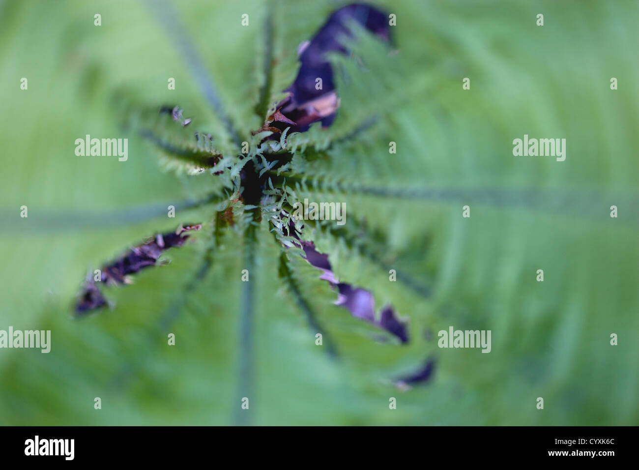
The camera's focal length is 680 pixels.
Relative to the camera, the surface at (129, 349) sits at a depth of 334 millimetres.
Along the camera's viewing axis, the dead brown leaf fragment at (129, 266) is 460 millimetres out.
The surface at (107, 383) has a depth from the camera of 323 millimetres.
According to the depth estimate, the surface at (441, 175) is 352 millimetres from the camera.
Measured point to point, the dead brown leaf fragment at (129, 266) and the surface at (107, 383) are 148 millimetres apart.
